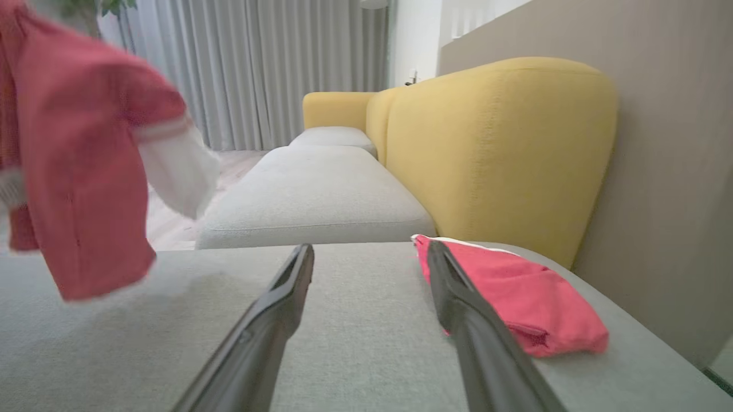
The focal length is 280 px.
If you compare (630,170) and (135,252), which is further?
(630,170)

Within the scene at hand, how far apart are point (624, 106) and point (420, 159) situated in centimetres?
49.4

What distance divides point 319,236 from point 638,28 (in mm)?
757

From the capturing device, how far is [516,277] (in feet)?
0.967

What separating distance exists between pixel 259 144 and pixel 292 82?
0.848 meters

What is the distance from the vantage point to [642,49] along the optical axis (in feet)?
1.664

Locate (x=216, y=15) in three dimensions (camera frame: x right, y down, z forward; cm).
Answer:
(-162.3, -231.5, 296.4)

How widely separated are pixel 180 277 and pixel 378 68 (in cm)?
359.3

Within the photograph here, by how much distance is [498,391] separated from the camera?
0.186ft

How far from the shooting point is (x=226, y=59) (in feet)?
10.303

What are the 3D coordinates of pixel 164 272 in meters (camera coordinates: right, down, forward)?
(-0.261, 0.056, 0.358)

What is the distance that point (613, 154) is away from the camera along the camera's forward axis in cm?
58.4

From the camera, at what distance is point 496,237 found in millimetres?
609

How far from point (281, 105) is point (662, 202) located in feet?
11.787

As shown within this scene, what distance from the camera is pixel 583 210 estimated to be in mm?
598

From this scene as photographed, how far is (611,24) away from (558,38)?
0.171 m

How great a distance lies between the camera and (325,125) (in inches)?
107.53

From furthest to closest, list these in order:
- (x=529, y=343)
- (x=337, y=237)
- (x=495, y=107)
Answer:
(x=337, y=237) → (x=495, y=107) → (x=529, y=343)

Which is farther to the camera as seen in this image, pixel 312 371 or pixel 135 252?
pixel 135 252

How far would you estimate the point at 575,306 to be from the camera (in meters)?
0.270

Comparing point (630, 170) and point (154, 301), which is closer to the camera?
point (154, 301)

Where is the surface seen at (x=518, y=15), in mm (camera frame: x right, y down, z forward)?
(486, -684, 878)

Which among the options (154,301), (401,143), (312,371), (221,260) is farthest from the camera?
(401,143)
